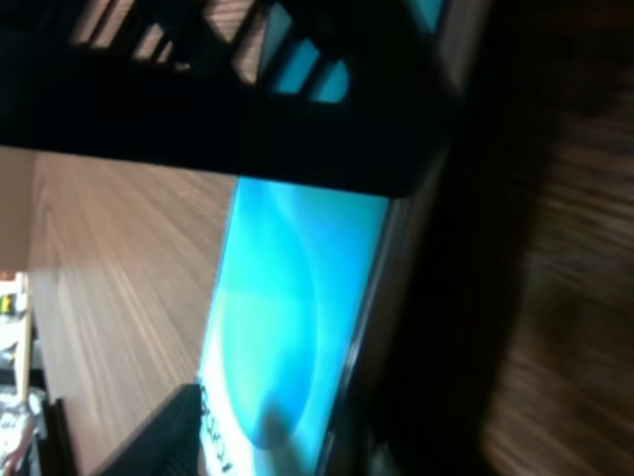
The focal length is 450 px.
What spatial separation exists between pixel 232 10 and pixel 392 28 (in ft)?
0.382

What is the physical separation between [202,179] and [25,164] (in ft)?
2.128

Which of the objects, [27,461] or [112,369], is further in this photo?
[27,461]

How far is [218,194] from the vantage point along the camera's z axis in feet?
0.506

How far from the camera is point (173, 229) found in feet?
0.614

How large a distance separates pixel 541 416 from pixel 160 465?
56 millimetres

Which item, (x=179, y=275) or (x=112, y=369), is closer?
(x=179, y=275)

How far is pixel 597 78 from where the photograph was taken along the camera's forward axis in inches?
2.53

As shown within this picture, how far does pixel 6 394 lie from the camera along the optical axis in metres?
1.986

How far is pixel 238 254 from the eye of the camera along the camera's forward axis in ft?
0.340

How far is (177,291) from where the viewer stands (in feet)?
0.597

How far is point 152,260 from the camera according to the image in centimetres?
20.8

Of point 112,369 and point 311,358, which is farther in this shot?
point 112,369

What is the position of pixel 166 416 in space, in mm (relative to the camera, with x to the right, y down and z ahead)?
(-25, 30, 73)

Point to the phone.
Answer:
(293, 268)

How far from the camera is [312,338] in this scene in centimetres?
8.2

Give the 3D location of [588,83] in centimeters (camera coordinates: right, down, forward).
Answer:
(3.7, -2.1, 6.5)

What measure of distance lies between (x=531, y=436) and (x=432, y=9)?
65 mm
